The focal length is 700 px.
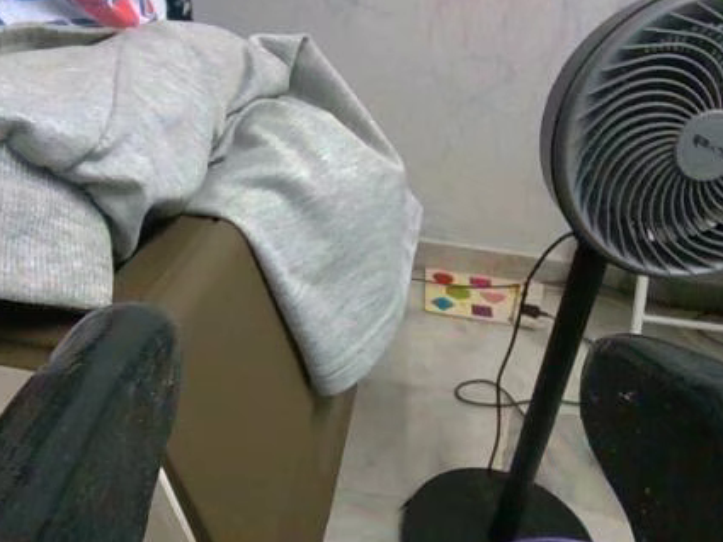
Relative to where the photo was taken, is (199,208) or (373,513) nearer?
(199,208)

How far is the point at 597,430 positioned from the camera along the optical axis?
9.8cm

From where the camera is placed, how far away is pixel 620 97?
0.619 m

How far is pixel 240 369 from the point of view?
0.916 ft

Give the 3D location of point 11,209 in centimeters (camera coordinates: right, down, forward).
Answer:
(-10.5, -1.8, 20.3)

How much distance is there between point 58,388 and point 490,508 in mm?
1103

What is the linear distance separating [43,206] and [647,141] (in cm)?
55.9

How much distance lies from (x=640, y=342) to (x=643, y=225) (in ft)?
2.015

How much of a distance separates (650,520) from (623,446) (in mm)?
10

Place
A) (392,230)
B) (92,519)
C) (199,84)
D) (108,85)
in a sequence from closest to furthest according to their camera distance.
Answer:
(92,519) → (108,85) → (199,84) → (392,230)

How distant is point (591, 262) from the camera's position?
801 mm

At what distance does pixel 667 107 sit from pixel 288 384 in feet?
1.537

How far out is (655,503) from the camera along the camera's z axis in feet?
0.267

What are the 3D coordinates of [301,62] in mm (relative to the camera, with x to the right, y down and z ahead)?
(-37, -126, 424)

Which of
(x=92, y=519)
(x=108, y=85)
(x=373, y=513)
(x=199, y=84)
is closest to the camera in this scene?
(x=92, y=519)

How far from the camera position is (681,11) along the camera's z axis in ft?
1.963

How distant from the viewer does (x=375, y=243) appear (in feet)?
1.246

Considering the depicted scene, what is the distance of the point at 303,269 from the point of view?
33.5cm

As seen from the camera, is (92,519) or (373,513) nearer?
(92,519)

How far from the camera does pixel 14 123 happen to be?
0.204 metres

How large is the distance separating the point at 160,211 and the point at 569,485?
1.076 m

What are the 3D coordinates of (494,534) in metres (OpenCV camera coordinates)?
(0.200, 0.399, 1.024)
